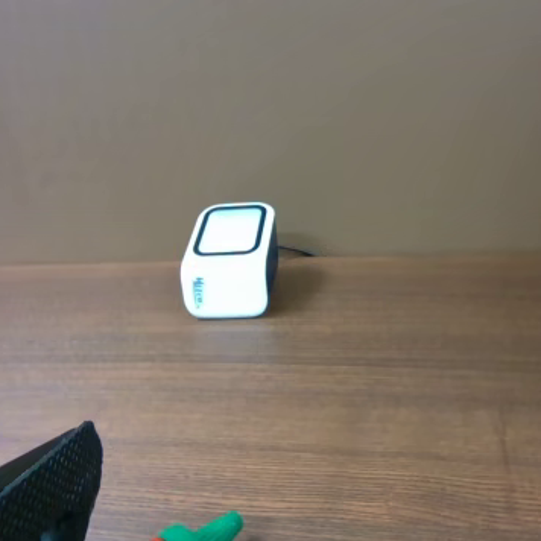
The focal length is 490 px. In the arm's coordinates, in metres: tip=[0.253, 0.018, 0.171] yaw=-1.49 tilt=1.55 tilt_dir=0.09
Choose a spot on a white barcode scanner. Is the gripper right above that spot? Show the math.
White barcode scanner: pixel (230, 260)
Spot straight below the gripper: below the picture
Error right in the picture ≈ -0.122 m
Error up in the picture ≈ 0.383 m
Picture right, in the arm's axes = (cos(yaw), sin(yaw)) = (cos(-1.49), sin(-1.49)) = (0.081, -0.997)
Picture up, in the arm's axes = (-sin(yaw), cos(yaw)) = (0.997, 0.081)
Move = error right × picture right + error up × picture up = -0.122 × (0.081, -0.997) + 0.383 × (0.997, 0.081) = (0.372, 0.153) m
Goal = tip + move = (0.253, 0.018) + (0.372, 0.153) = (0.625, 0.171) m
Length of the move = √(0.372² + 0.153²) = 0.402 m
Lined up (within 0.02 m)? 0.402 ≥ 0.02, so no
